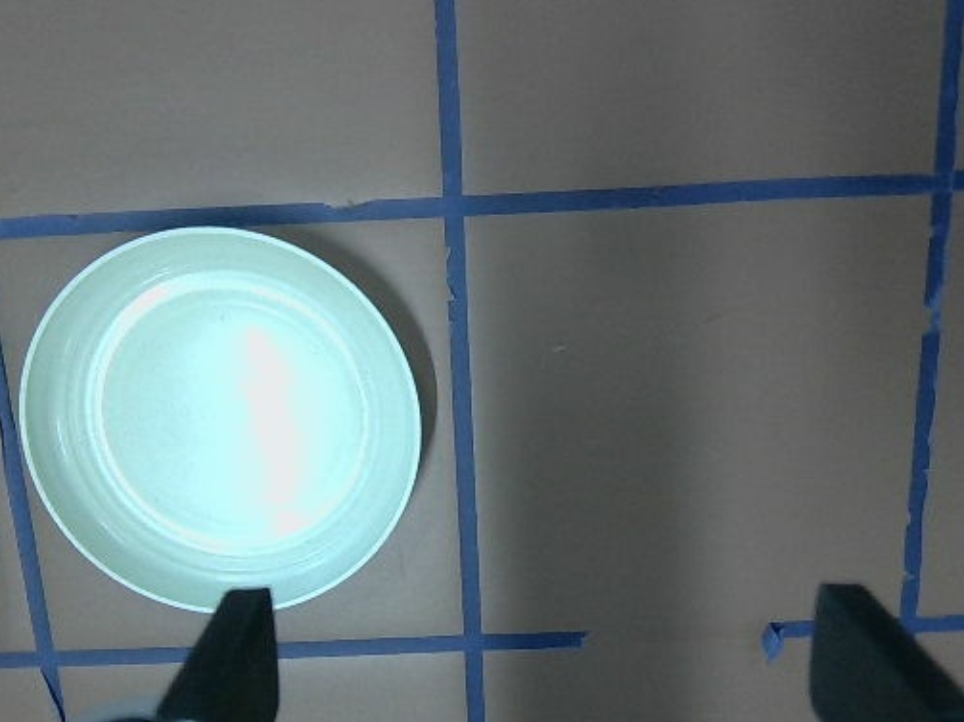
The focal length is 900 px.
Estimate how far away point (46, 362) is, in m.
0.441
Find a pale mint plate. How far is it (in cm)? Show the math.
Pixel: (221, 405)
Endpoints: (22, 428), (418, 408)
Size in pixels = √((418 − 22)² + (428 − 408)²) = 397 px
Real size ≈ 19.8 cm
Depth = focal length × real size ÷ size in pixels = 900 × 19.8 ÷ 397 = 44.9 cm
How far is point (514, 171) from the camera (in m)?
0.436
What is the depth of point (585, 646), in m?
0.496
